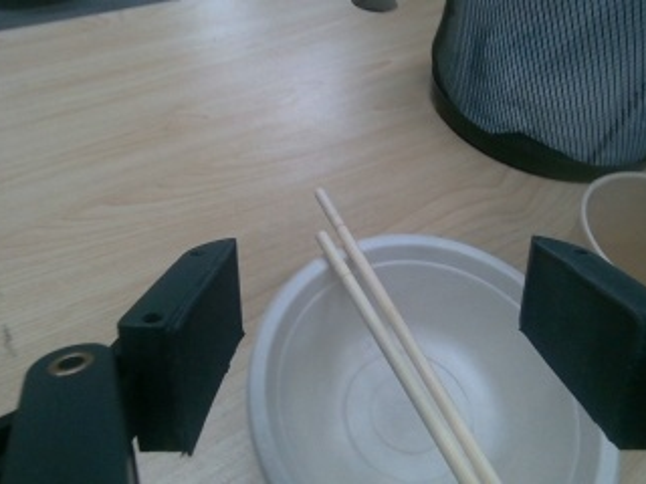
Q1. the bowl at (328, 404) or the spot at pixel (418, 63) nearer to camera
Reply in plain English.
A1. Of the bowl at (328, 404) and the spot at pixel (418, 63), the lower depth value goes to the bowl at (328, 404).

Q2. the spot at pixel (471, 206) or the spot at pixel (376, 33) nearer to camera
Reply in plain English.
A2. Of the spot at pixel (471, 206) and the spot at pixel (376, 33), the lower depth value goes to the spot at pixel (471, 206).

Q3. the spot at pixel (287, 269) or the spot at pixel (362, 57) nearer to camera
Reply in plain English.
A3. Of the spot at pixel (287, 269) and the spot at pixel (362, 57), the lower depth value goes to the spot at pixel (287, 269).

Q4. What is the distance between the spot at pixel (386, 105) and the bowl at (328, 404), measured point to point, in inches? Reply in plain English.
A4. Between the spot at pixel (386, 105) and the bowl at (328, 404), the distance is 9.4 inches.

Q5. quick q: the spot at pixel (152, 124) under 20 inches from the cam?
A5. yes

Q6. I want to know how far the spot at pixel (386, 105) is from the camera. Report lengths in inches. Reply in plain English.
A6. The range from the camera to the spot at pixel (386, 105) is 13.5 inches.

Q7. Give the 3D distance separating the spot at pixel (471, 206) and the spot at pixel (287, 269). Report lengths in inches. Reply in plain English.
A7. From the spot at pixel (471, 206) to the spot at pixel (287, 269) it is 5.0 inches.

